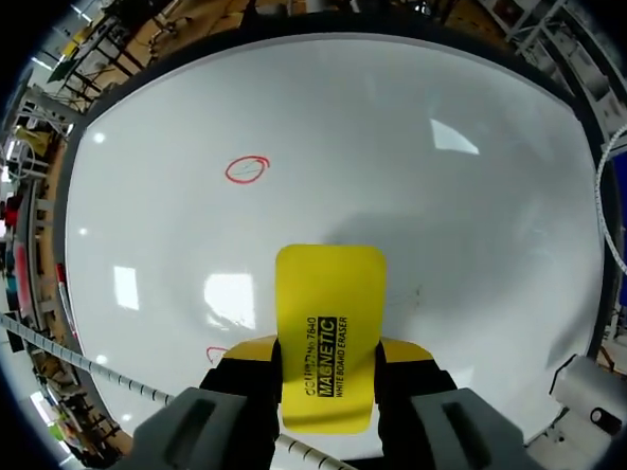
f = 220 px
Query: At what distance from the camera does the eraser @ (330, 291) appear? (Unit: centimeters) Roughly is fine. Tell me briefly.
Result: The camera sees the eraser @ (330, 291) at a depth of 9 centimeters.
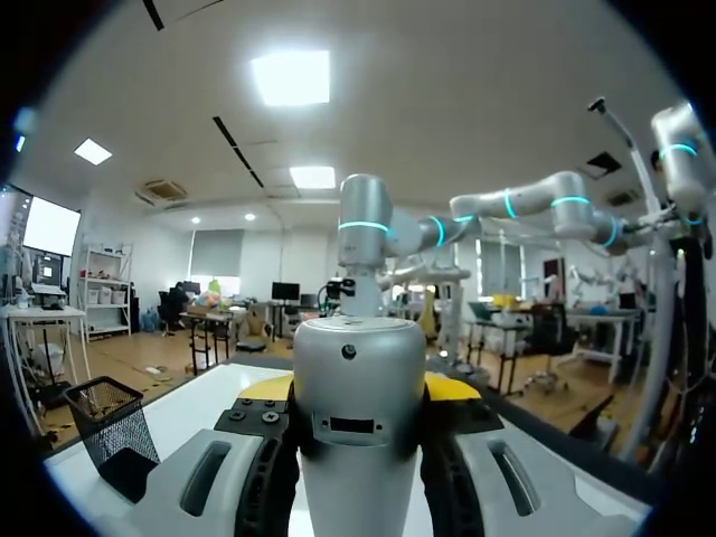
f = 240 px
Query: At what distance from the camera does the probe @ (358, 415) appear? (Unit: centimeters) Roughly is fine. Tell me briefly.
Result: The camera sees the probe @ (358, 415) at a depth of 7 centimeters.
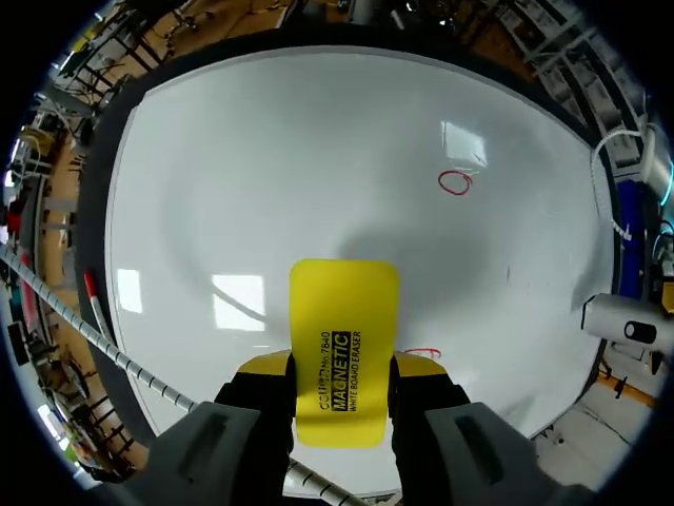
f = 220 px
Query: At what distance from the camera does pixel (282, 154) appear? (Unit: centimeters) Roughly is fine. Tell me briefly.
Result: The camera sees pixel (282, 154) at a depth of 16 centimeters.
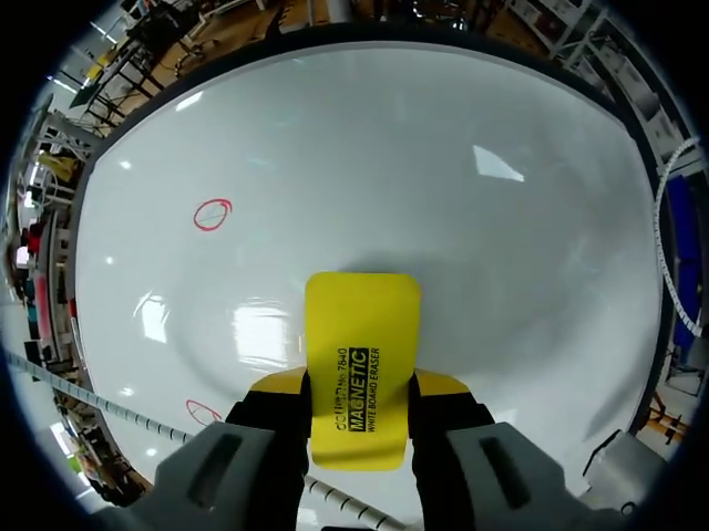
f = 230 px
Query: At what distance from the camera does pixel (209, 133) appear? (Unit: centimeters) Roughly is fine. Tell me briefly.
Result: The camera sees pixel (209, 133) at a depth of 14 centimeters.
